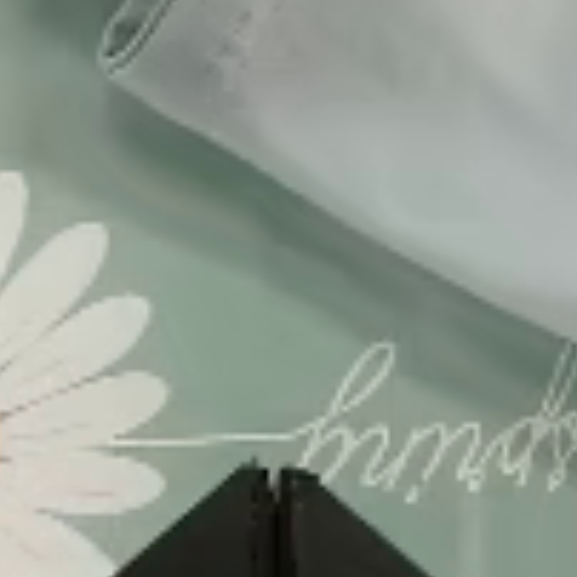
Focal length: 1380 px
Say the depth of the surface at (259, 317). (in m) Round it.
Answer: 0.32 m
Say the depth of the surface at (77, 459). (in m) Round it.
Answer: 0.30 m
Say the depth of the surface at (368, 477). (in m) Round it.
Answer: 0.34 m
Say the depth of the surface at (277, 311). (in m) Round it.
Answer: 0.32 m
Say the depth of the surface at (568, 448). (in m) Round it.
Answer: 0.37 m
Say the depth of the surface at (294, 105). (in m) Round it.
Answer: 0.28 m
